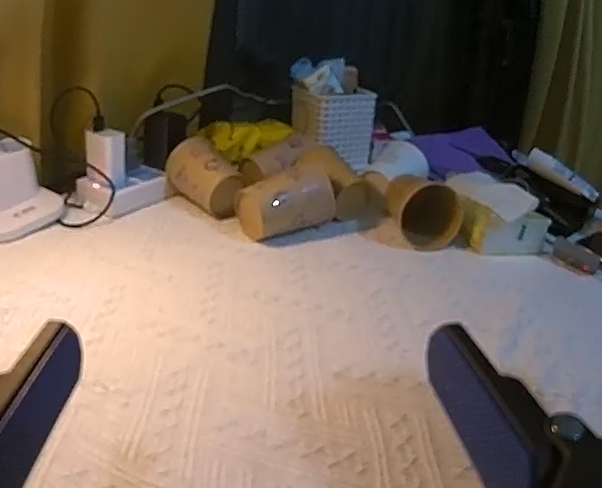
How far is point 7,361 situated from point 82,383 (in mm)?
58

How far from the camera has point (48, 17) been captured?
0.397m

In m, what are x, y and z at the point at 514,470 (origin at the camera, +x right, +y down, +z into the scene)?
(0.041, 0.043, 0.073)

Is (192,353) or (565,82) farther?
(565,82)

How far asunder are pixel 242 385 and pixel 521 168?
555 mm

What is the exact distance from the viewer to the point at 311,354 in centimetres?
32.4

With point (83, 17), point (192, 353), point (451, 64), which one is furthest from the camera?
point (451, 64)

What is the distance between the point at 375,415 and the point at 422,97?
3.571ft

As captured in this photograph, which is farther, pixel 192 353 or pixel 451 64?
pixel 451 64

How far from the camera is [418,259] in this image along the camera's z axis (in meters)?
0.462

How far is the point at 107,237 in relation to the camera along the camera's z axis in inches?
17.12

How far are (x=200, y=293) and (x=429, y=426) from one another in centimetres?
20.9

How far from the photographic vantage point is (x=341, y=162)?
0.537 meters

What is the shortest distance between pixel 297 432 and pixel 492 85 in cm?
113.2

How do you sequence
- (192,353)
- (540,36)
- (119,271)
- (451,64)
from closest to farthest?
1. (192,353)
2. (119,271)
3. (540,36)
4. (451,64)

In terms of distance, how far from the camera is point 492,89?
1.124 meters

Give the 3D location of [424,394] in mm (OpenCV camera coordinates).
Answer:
(85, 102, 296)

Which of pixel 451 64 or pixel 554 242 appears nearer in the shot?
pixel 554 242

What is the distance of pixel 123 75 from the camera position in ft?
1.637

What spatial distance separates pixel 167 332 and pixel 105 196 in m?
0.221

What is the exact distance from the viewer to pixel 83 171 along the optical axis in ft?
1.636

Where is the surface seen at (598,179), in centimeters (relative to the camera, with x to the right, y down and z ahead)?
(82.2, -15.5, 107.7)

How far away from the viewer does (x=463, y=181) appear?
20.57 inches
